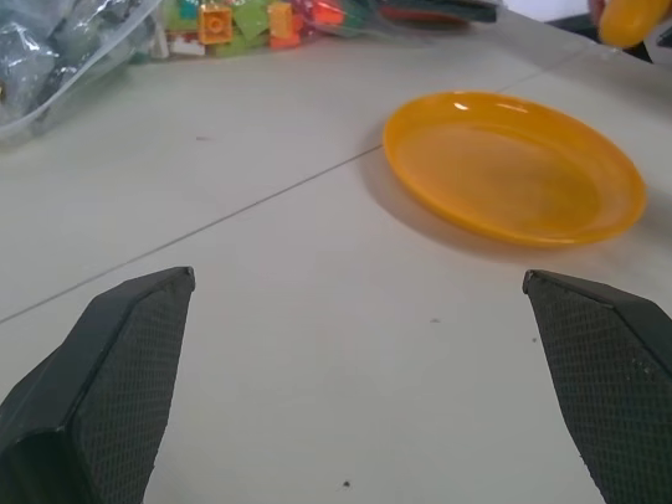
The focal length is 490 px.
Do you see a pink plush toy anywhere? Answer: nope
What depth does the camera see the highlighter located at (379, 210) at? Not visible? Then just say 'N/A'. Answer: N/A
